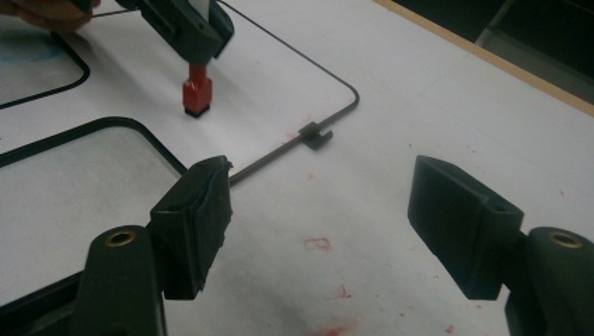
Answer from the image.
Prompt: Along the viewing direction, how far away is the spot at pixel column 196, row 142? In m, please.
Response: 0.189 m

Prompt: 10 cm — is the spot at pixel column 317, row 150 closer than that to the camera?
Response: Nope

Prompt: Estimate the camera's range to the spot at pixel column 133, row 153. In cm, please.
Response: 17.5 cm

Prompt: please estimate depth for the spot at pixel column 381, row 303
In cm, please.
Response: 15.0 cm

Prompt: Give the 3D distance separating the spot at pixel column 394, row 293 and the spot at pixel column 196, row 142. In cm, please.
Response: 14.2 cm

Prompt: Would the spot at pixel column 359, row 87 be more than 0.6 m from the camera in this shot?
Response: Nope

